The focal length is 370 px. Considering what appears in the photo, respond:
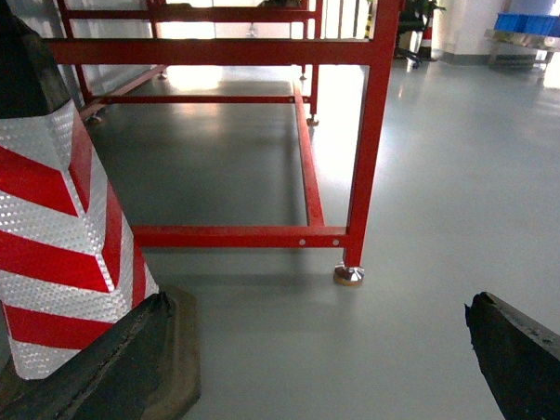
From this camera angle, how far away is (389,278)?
967 mm

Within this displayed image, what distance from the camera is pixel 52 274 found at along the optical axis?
53.9 centimetres

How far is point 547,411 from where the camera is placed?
74 mm

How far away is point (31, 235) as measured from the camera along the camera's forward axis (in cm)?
51.2

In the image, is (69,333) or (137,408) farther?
(69,333)

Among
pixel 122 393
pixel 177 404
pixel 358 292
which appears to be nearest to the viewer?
pixel 122 393

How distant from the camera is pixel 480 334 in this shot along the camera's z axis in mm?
94

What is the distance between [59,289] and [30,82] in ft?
0.954

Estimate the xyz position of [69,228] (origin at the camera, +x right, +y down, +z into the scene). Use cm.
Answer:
(-29.5, 2.6, 52.0)

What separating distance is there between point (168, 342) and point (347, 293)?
0.437 m

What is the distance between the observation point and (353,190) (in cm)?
84.0

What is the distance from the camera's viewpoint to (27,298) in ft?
1.791

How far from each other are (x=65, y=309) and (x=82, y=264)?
8.4 centimetres

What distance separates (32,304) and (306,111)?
70.06 inches

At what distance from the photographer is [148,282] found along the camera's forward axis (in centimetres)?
73.6

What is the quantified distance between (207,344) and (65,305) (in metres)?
0.312

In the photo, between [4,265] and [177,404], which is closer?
[4,265]

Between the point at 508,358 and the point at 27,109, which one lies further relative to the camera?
the point at 27,109

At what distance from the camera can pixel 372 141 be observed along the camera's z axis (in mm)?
760

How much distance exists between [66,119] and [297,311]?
60.9cm

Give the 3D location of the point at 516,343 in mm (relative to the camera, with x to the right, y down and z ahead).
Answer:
(53, 30, 81)

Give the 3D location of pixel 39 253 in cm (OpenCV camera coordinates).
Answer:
(-34.0, 6.1, 52.4)

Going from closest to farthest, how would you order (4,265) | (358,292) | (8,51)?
(8,51), (4,265), (358,292)
